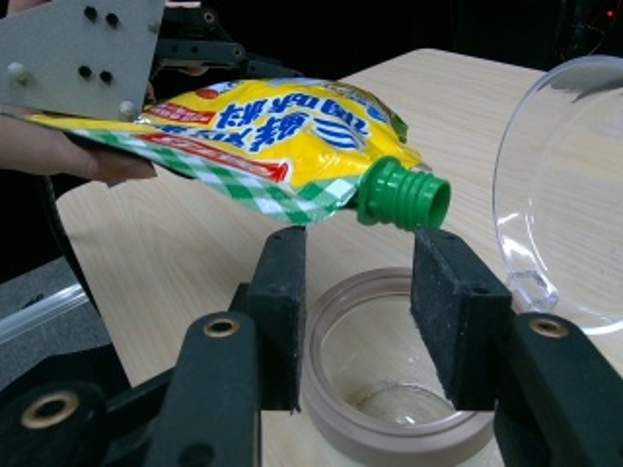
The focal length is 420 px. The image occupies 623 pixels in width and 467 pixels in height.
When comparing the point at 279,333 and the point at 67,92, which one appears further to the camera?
the point at 67,92

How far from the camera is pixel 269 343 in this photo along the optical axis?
0.247 feet

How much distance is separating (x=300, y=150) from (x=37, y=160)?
0.560 ft

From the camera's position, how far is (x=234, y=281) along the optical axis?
0.333m

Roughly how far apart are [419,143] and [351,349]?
11.89 inches

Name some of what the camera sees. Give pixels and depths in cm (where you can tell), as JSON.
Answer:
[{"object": "round tan-rimmed jar", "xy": [388, 388], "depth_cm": 23.3}, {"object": "clear plastic lid", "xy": [608, 183]}]

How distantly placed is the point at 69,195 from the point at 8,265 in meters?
1.007

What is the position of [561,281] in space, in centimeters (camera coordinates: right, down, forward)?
(8.7, 1.7, 14.4)

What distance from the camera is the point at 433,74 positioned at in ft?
1.988

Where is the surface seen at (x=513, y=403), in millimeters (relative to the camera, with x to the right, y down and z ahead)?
(34, 29, 71)

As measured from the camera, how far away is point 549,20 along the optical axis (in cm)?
143.8

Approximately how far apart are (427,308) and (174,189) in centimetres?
40.9

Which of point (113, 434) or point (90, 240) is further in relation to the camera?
point (90, 240)

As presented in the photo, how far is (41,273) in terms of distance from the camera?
1.384 meters

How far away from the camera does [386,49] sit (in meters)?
1.550

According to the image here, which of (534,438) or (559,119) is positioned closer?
(534,438)

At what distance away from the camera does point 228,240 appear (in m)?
0.375

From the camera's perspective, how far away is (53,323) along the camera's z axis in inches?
49.23
